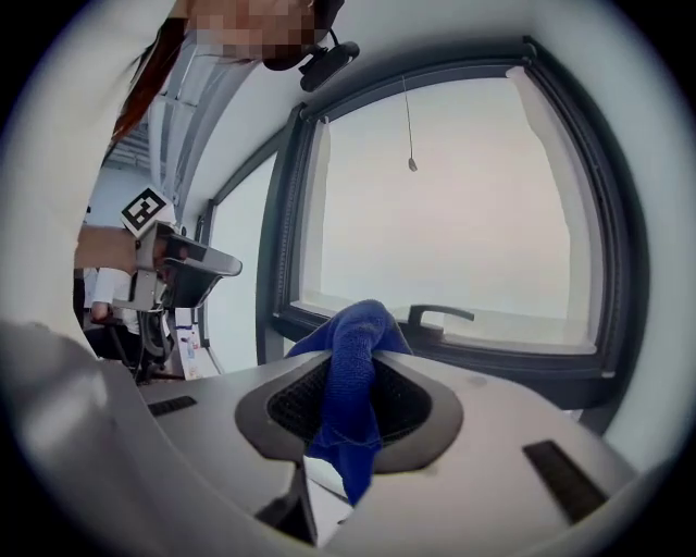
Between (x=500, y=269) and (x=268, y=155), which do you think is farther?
(x=268, y=155)

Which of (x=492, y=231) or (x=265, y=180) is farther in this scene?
(x=265, y=180)

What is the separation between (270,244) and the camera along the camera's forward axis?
0.497 metres

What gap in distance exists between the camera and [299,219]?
1.760 feet

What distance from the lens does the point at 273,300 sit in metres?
0.490

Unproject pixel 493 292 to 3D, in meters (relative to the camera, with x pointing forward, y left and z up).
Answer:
(0.259, -0.273, -0.036)

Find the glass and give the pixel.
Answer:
[446,218]

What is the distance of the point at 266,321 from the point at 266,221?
0.332 meters

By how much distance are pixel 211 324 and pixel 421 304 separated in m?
1.747

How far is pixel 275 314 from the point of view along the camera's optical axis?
485mm

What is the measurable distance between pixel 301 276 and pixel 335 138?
1.741 ft

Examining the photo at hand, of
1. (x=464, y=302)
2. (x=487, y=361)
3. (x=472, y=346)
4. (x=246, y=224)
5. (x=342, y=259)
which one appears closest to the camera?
(x=487, y=361)

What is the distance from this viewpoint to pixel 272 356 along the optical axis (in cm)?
49.0

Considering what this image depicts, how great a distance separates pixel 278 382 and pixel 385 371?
0.057m

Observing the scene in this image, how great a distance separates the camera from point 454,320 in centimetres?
29.4

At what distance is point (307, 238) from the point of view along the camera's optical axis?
544 millimetres

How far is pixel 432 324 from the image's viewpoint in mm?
310

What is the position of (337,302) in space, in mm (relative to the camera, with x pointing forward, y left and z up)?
(457, 39, -83)
